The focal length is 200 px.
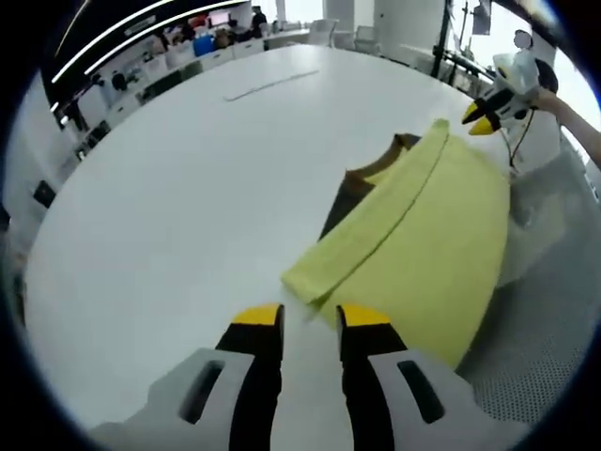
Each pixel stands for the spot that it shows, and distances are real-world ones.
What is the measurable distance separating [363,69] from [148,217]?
0.690m

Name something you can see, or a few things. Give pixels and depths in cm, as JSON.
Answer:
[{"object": "white worktop", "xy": [178, 188], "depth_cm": 23.2}]

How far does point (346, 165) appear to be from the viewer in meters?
0.234

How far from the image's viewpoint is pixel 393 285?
0.152m

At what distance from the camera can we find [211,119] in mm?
333

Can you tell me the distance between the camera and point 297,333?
0.456 ft

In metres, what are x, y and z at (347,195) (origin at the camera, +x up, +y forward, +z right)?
(0.027, 0.206, 0.041)

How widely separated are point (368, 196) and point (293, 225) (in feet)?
0.270

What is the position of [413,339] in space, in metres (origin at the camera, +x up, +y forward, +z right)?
(-0.096, 0.124, 0.085)

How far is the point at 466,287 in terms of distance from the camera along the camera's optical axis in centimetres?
14.0

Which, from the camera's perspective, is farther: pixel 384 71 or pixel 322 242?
pixel 384 71

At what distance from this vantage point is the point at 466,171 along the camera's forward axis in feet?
0.732

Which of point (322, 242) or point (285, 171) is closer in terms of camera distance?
point (322, 242)

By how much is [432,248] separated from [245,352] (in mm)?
180

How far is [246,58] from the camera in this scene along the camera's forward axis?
712 millimetres

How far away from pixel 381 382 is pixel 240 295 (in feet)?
0.456

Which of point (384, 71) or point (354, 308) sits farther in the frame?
point (384, 71)

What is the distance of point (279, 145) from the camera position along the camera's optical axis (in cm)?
26.3
